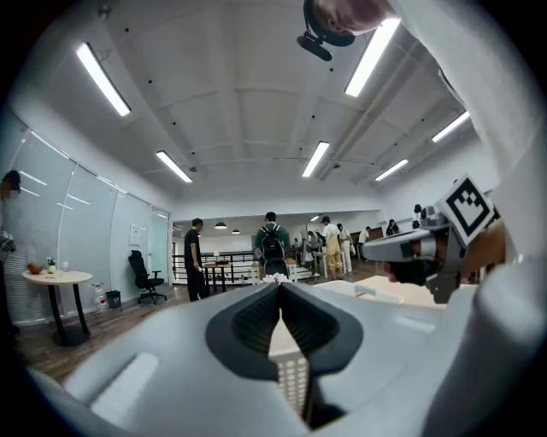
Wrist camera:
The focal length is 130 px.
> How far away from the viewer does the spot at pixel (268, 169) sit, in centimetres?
around 394.3 centimetres
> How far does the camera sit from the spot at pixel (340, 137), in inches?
around 104.6 inches
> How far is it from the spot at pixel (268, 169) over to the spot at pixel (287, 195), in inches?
around 40.9 inches
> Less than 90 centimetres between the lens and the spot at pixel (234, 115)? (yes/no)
no
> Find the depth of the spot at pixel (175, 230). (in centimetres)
around 479.6 centimetres
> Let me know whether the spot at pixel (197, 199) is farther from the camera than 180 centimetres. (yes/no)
yes
